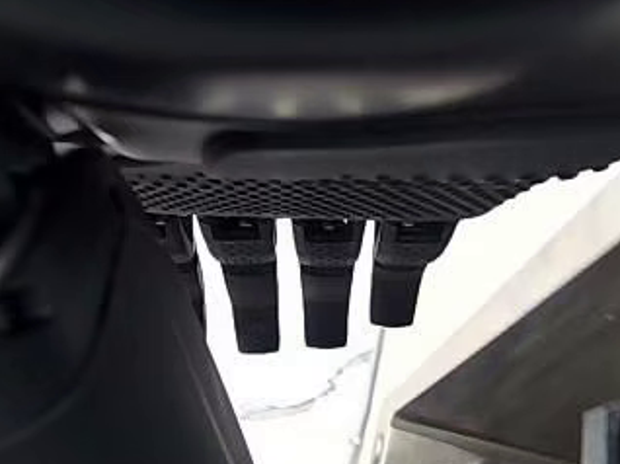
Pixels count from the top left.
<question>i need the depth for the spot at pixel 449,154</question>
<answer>65 mm.</answer>
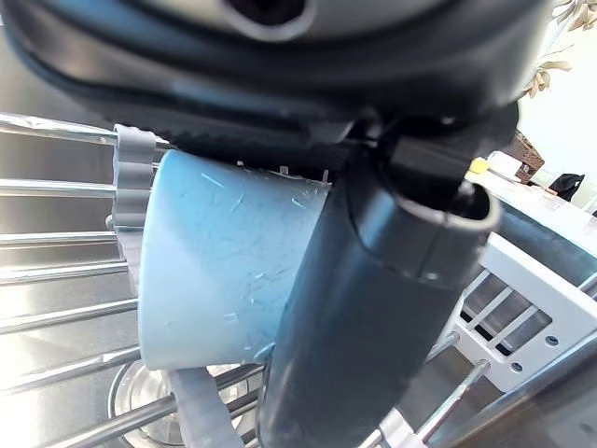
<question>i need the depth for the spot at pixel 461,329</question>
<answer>245 mm.</answer>
